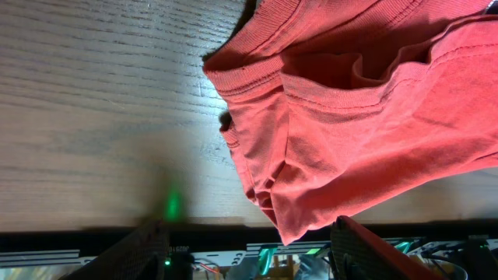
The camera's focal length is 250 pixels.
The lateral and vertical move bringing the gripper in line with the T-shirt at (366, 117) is 0.065 m to the right and 0.022 m up.
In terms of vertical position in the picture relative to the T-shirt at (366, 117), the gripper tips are further down.
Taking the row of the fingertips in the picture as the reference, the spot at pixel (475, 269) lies below it.
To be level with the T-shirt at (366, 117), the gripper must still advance 0.062 m.
